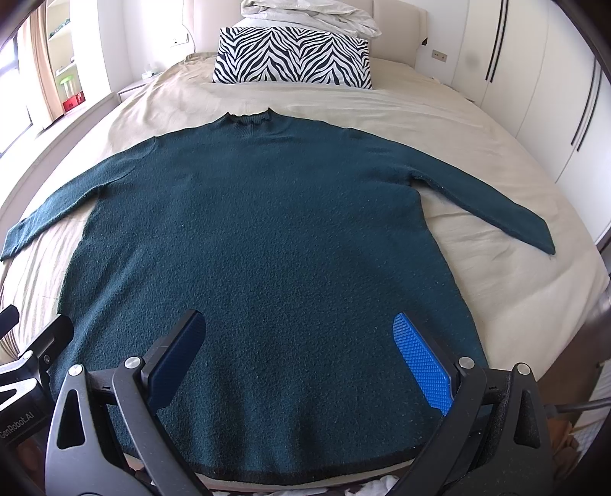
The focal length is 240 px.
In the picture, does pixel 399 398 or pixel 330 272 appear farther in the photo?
pixel 330 272

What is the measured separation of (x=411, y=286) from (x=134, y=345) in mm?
271

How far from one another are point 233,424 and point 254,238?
180mm

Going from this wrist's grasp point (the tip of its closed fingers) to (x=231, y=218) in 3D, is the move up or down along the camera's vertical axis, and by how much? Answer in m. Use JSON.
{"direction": "up", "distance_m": 0.069}

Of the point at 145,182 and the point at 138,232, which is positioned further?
the point at 145,182

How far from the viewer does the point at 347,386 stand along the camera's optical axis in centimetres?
16.1

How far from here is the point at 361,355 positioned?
0.18 meters

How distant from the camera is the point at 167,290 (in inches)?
8.05

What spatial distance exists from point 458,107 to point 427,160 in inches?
27.27

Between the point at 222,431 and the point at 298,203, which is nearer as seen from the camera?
the point at 222,431

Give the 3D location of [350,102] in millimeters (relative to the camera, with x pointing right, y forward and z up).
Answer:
(143, 535, 384)

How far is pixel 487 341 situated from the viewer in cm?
18.0

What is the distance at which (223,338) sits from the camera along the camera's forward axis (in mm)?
182

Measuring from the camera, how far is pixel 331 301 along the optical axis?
0.674 feet

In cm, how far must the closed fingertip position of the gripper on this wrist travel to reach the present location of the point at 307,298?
7.9

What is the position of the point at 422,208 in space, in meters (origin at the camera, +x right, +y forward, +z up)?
(0.173, 0.290, 0.053)

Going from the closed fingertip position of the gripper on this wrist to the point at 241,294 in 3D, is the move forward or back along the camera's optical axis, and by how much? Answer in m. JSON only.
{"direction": "forward", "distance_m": 0.078}

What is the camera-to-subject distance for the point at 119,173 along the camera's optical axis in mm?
311

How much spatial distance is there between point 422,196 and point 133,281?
15.07 inches

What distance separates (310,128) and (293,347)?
375 millimetres

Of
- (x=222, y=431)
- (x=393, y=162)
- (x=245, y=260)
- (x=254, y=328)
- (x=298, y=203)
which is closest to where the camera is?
(x=222, y=431)

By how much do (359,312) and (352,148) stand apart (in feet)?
0.92

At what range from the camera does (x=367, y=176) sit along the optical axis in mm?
317

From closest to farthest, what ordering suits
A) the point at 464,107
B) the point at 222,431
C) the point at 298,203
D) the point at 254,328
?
the point at 222,431 → the point at 254,328 → the point at 298,203 → the point at 464,107

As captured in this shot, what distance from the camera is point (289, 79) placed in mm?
669

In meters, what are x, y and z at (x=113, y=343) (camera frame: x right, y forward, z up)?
(-0.176, 0.164, -0.093)

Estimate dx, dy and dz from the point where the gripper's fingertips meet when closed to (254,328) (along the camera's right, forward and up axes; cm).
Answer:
(-3.6, 6.0, -3.2)
